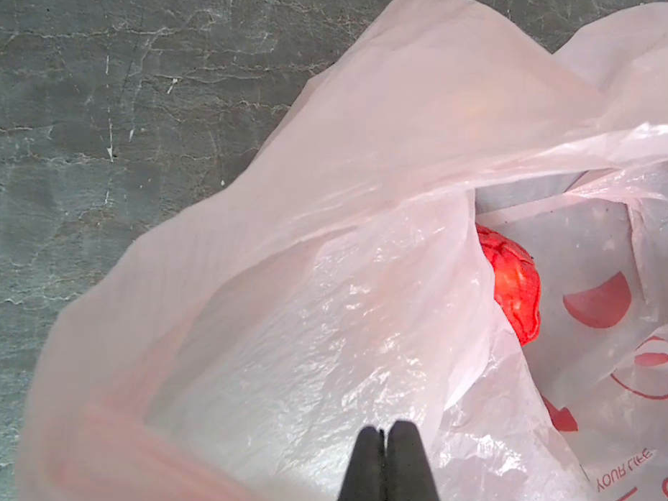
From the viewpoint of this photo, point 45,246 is 23.8cm away.
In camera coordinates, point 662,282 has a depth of 32.2cm.
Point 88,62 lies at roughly 24.4cm from the camera.
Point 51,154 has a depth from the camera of 23.9cm.
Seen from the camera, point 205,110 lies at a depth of 25.9cm.
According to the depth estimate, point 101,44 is 24.5cm from the camera.
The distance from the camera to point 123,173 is 24.7cm.
